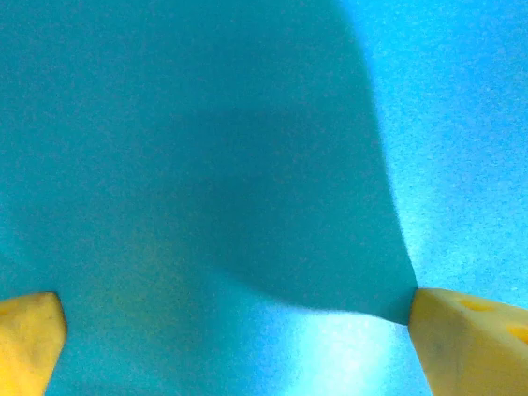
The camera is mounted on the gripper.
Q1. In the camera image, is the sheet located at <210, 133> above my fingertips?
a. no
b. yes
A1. b

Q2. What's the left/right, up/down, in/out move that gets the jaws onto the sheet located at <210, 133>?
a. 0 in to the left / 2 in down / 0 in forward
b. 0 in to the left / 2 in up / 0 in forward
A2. b

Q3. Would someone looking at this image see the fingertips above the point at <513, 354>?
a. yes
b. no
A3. a

